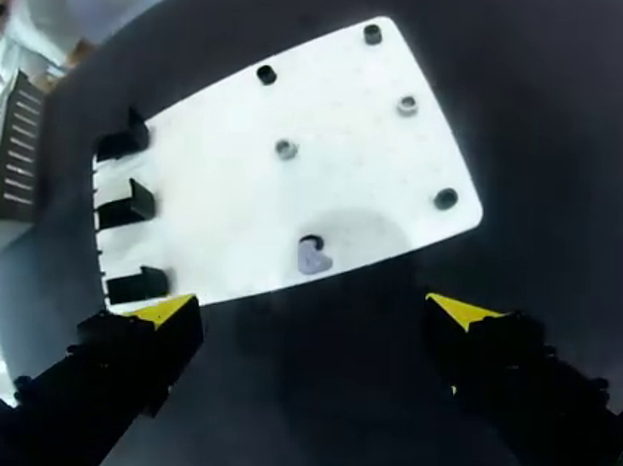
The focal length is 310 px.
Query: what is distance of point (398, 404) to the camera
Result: 16.1cm
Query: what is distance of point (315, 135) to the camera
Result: 18.2cm
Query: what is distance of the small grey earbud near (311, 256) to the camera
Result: 17.7cm
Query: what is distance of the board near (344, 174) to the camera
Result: 17.5cm
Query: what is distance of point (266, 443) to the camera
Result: 18.3cm
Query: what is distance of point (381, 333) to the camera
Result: 16.8cm
